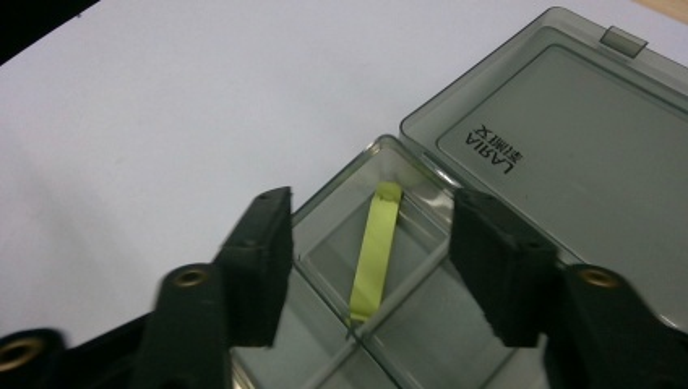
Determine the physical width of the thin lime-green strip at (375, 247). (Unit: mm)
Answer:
Approximately 12 mm.
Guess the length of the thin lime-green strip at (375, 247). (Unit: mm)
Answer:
Approximately 65 mm.
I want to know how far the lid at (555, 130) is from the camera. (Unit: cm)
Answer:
Approximately 17.6 cm.
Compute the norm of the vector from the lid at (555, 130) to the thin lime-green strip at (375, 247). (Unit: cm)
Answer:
Approximately 10.9 cm.
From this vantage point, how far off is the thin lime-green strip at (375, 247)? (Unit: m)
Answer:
Approximately 0.158 m.
